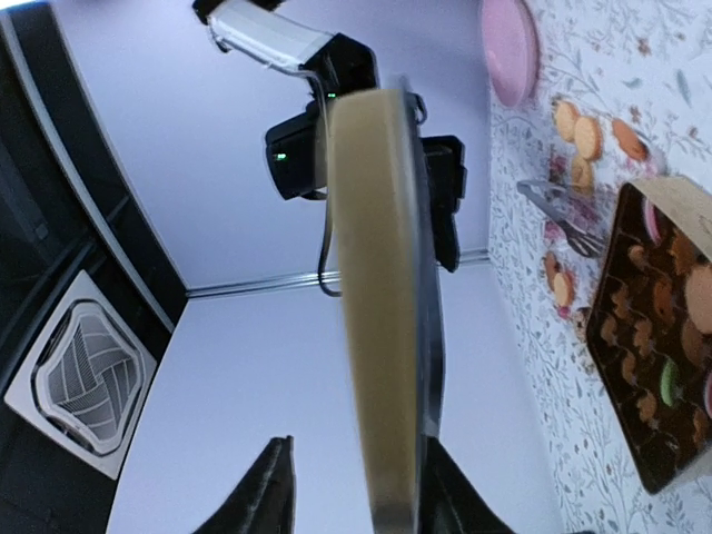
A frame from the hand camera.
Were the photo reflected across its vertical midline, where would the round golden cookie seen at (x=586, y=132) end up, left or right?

Left.

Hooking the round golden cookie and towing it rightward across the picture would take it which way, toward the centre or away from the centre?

Away from the centre.

